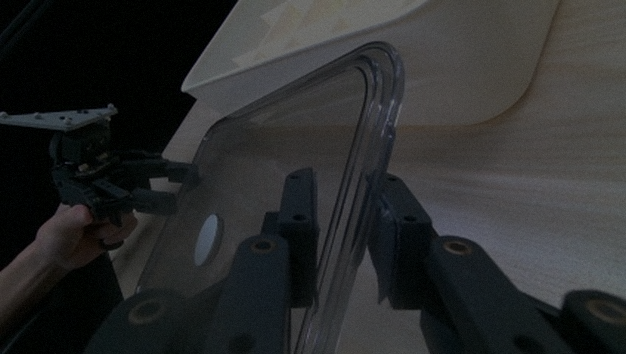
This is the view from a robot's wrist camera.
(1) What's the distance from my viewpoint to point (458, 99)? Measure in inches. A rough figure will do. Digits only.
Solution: 6
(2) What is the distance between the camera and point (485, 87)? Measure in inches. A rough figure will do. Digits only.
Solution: 5
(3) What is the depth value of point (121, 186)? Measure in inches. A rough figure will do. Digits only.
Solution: 14
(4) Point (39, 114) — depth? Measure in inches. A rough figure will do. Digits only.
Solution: 13
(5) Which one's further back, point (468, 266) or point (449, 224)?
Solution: point (449, 224)
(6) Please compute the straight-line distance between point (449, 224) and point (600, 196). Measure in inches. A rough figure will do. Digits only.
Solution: 2
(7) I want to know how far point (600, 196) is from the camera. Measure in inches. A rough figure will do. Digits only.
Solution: 4
